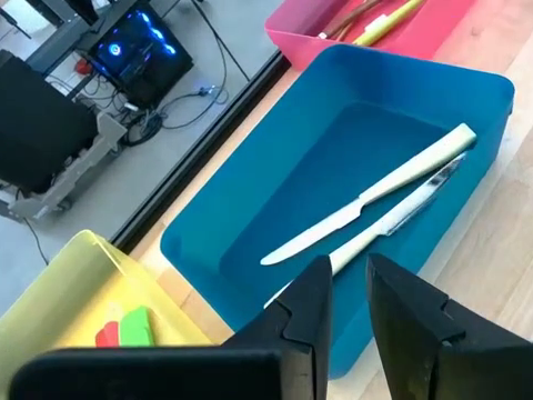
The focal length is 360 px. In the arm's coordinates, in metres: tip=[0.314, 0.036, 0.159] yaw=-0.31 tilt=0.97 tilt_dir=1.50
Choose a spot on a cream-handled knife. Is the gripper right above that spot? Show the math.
Cream-handled knife: at (458, 139)
Spot straight below the gripper: (409, 361)
Gap right in the image: about 0.067 m
Gap up in the image: about 0.164 m
Image right, in the arm's axes = (cos(yaw), sin(yaw)) = (cos(-0.31), sin(-0.31)) = (0.952, -0.305)
Image up, in the arm's axes = (-sin(yaw), cos(yaw)) = (0.305, 0.952)
Move = gap right * image right + gap up * image up = 0.067 * (0.952, -0.305) + 0.164 * (0.305, 0.952) = (0.114, 0.136) m
New position = tip + move = (0.314, 0.036) + (0.114, 0.136) = (0.428, 0.172) m
Distance to move = sqrt(0.114^2 + 0.136^2) = 0.177 m
Lined up (within 0.02 m)? 0.177 >= 0.02, so no
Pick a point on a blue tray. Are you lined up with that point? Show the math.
Blue tray: at (373, 101)
Spot straight below the gripper: (409, 361)
Gap right in the image: about 0.001 m
Gap up in the image: about 0.246 m
Image right, in the arm's axes = (cos(yaw), sin(yaw)) = (cos(-0.31), sin(-0.31)) = (0.952, -0.305)
Image up, in the arm's axes = (-sin(yaw), cos(yaw)) = (0.305, 0.952)
Move = gap right * image right + gap up * image up = 0.001 * (0.952, -0.305) + 0.246 * (0.305, 0.952) = (0.076, 0.234) m
New position = tip + move = (0.314, 0.036) + (0.076, 0.234) = (0.390, 0.270) m
Distance to move = sqrt(0.076^2 + 0.234^2) = 0.246 m
Lined up (within 0.02 m)? 0.246 >= 0.02, so no
